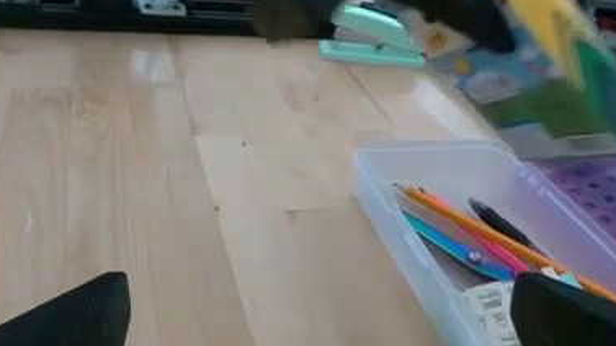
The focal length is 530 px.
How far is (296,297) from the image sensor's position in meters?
0.294

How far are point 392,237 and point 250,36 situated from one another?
1.168 feet

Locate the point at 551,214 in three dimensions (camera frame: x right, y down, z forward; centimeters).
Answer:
(16.3, 2.9, 36.8)

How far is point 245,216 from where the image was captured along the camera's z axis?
1.128 feet

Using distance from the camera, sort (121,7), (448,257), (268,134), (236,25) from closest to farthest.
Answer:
(448,257) < (268,134) < (121,7) < (236,25)

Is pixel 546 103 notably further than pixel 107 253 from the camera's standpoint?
No

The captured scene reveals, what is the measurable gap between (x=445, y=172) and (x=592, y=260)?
0.378 feet

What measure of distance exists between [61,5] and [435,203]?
0.422m

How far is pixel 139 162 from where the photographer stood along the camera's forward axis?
1.218ft

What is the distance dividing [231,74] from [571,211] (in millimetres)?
315

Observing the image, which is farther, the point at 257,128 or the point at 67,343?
the point at 257,128

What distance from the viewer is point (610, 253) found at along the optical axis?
0.328 m

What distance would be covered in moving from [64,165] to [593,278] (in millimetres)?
348

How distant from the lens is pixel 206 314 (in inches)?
10.72

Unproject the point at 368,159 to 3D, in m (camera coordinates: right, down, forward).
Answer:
(0.040, -0.009, 0.369)

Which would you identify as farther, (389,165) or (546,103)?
(389,165)

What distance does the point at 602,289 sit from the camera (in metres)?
0.308

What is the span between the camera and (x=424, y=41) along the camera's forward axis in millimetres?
260

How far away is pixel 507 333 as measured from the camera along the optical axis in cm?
27.8

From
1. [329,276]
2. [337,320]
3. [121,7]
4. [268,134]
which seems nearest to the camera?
[337,320]

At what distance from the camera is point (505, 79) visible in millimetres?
261

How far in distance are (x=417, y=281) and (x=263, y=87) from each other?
26.6cm

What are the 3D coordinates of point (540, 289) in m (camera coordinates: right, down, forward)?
(0.043, 0.022, 0.100)
